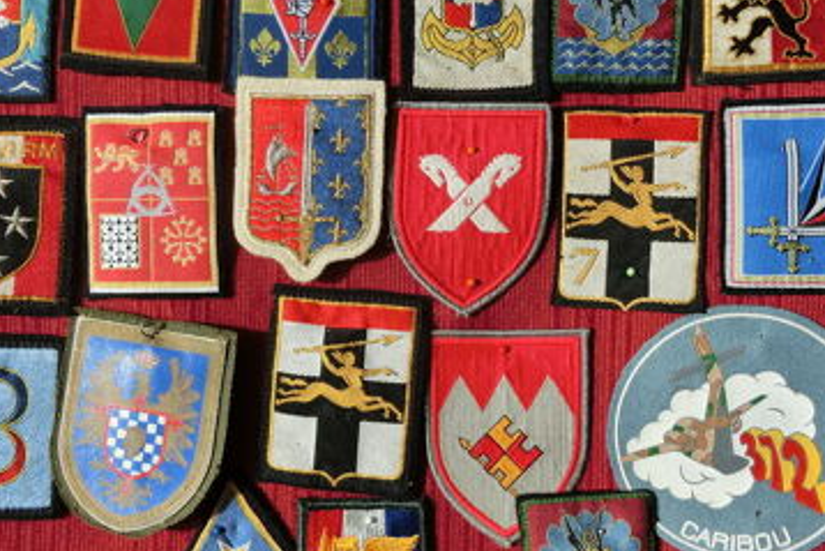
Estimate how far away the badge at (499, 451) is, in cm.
30.3
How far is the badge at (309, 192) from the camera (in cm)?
30.2
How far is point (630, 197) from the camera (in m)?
0.30
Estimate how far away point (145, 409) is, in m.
0.30
